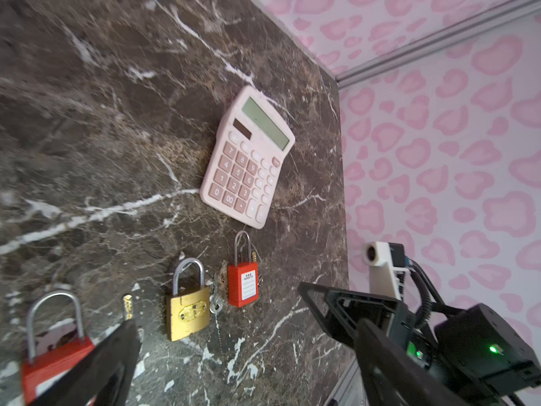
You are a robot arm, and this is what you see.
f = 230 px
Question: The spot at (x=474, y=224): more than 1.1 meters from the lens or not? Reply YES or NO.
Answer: NO.

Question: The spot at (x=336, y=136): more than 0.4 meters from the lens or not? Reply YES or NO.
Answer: YES.

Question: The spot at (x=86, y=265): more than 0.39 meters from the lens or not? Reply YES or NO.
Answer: NO.

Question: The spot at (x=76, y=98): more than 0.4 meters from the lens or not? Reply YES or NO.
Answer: NO.

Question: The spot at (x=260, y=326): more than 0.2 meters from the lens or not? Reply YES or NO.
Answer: YES.

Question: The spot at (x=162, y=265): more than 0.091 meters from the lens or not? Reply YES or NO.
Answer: YES.

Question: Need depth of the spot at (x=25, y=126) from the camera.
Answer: Maybe 0.141 meters.

